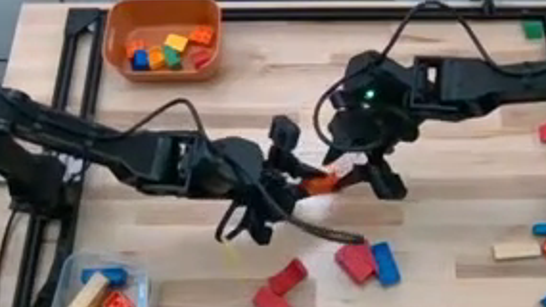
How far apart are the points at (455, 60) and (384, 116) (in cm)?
12.6
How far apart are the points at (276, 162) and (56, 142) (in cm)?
28.8
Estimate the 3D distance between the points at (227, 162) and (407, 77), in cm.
24.9
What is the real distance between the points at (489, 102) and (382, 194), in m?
0.186
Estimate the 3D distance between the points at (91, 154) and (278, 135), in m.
0.240
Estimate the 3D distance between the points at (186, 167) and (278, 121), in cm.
14.3
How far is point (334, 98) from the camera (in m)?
0.901
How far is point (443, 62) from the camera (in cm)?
78.0
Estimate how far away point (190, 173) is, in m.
0.755
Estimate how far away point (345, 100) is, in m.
0.893
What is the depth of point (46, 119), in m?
0.695
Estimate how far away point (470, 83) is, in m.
0.749
